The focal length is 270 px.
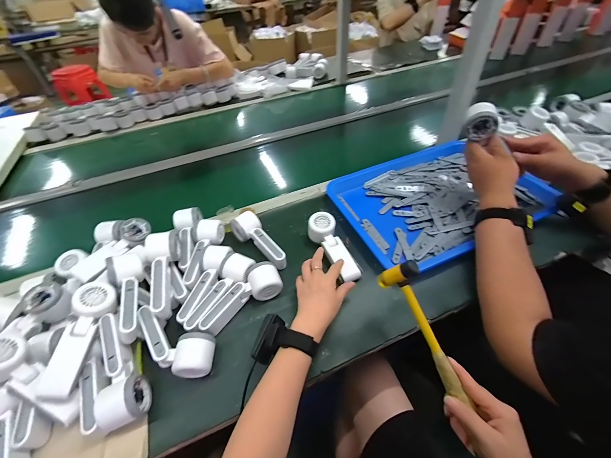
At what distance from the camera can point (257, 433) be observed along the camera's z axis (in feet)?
1.11

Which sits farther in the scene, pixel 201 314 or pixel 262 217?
pixel 262 217

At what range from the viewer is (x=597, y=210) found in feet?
1.84

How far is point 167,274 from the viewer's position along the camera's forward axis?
0.52 metres

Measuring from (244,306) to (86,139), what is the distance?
42.11 inches

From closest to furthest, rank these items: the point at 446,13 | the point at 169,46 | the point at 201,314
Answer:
the point at 201,314 < the point at 169,46 < the point at 446,13

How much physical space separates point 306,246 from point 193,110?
0.95 metres

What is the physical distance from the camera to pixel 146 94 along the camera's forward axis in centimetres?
122.3

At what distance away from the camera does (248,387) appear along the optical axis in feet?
1.31

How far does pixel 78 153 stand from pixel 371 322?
1.29m

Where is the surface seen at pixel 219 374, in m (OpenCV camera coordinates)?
(-0.144, 0.245, 0.455)

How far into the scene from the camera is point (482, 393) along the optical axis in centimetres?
34.5

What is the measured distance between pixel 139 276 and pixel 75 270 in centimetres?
13.6

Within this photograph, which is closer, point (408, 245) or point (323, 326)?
point (323, 326)

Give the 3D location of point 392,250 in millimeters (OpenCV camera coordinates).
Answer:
(188, 47, 587)

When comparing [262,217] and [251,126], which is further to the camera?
[251,126]

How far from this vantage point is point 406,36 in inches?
78.58

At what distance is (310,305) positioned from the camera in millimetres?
427

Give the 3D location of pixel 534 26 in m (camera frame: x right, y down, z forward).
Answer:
(1.219, -1.082, 1.446)

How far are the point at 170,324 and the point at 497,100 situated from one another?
1976 millimetres

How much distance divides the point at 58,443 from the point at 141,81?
126.8cm

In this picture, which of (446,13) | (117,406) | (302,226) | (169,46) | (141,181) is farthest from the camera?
(446,13)

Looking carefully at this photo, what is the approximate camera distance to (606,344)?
34.0cm
